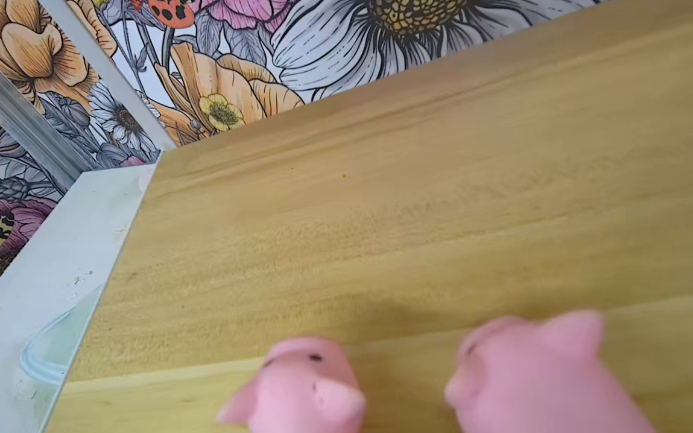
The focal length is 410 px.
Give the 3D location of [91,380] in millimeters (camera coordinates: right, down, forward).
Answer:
(-101, 60, 148)

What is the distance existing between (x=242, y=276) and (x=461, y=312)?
0.08 meters

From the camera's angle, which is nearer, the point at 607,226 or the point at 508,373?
the point at 508,373

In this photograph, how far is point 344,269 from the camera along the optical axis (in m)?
0.14

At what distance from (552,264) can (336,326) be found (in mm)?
66

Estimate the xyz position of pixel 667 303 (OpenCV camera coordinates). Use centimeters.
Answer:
(7.8, 2.0, 10.6)

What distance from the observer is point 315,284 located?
144 mm

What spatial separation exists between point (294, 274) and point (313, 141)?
7.4 centimetres

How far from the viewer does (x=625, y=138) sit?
0.14m

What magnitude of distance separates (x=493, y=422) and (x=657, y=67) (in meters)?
0.14

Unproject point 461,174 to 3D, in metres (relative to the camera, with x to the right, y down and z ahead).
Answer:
(0.041, -0.014, 0.155)

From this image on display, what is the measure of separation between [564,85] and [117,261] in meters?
0.21

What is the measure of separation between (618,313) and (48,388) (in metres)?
0.47

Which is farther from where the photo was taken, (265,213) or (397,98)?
(397,98)

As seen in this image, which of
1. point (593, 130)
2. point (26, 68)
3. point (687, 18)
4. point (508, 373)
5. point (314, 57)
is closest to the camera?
point (508, 373)

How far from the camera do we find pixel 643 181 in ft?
0.43

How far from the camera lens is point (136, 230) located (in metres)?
0.20

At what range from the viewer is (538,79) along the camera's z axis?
174 mm

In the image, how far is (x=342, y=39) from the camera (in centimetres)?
41.4

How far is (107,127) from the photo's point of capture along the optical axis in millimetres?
606

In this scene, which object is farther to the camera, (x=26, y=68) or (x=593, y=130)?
(x=26, y=68)

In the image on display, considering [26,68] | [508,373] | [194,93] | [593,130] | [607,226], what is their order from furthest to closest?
[26,68] > [194,93] > [593,130] > [607,226] > [508,373]

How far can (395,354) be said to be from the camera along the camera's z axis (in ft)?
0.39
